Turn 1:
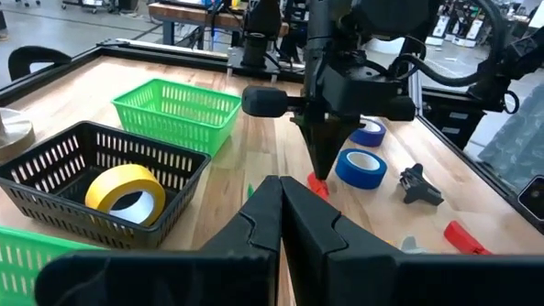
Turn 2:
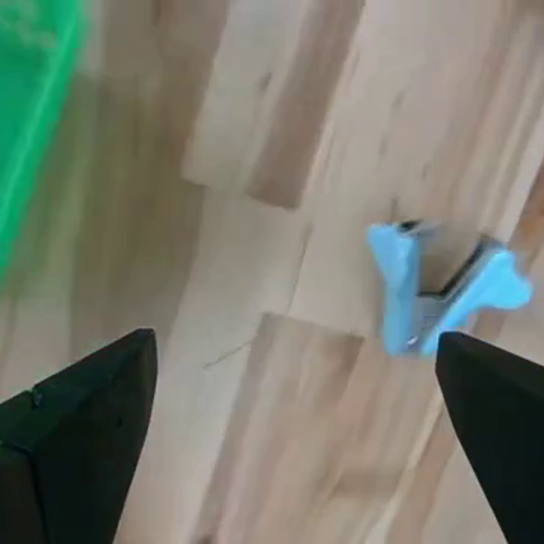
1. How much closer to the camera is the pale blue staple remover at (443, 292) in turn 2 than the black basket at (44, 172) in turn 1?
106 millimetres
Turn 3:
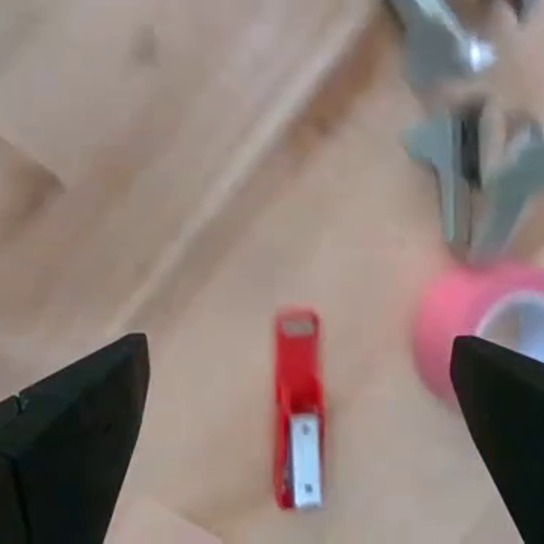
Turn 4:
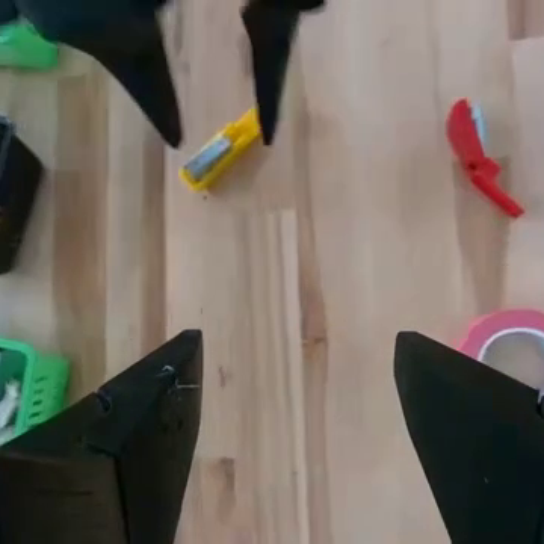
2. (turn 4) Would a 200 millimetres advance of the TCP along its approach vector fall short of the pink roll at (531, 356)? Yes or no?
no
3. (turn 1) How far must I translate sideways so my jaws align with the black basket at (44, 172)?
left by 217 millimetres
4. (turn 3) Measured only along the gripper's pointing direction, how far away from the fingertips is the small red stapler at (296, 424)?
~53 millimetres
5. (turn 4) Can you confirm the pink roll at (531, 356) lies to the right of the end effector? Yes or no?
yes
